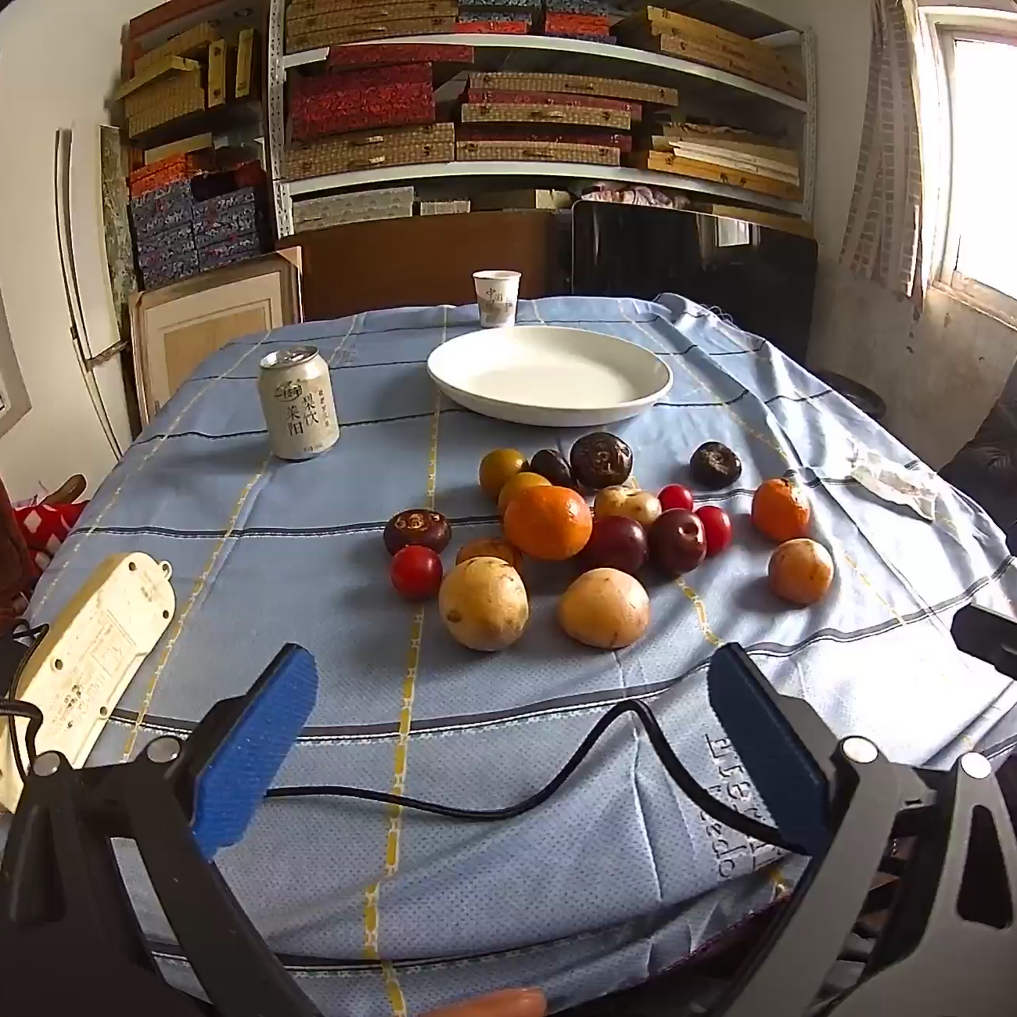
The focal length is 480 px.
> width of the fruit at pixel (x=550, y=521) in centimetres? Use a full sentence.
The span of the fruit at pixel (x=550, y=521) from edge to edge is 4.8 cm.
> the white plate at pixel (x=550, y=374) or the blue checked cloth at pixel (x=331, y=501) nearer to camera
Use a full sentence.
Of the two, the white plate at pixel (x=550, y=374) and the blue checked cloth at pixel (x=331, y=501), the one nearest the camera is the blue checked cloth.
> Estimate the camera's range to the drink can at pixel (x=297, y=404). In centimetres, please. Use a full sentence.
The photo places the drink can at pixel (x=297, y=404) at a depth of 36.3 cm.
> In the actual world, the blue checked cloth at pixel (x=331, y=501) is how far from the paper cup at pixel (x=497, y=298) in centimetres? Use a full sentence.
The vector from the blue checked cloth at pixel (x=331, y=501) to the paper cup at pixel (x=497, y=298) has a length of 46.1 cm.
